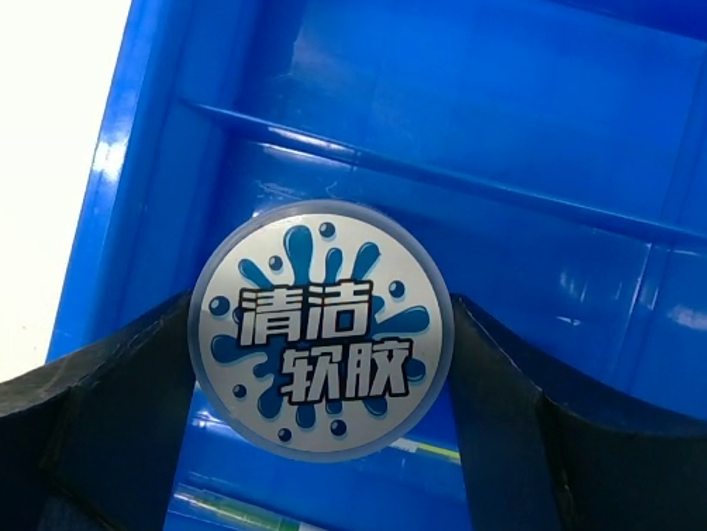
Q: how far the bright blue tray seen at [471, 86] from the round blue-grey tub seen at [320, 328]
(in centimeters) Return JSON.
A: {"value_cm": 13.4}
Q: Out of the round blue-grey tub seen at [320, 328] and the bright blue tray seen at [471, 86], which one is the farther away? Return JSON.
A: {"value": "bright blue tray"}
Q: farther from camera: the spot at [2, 504] than the spot at [26, 71]? Return JSON.
A: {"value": false}
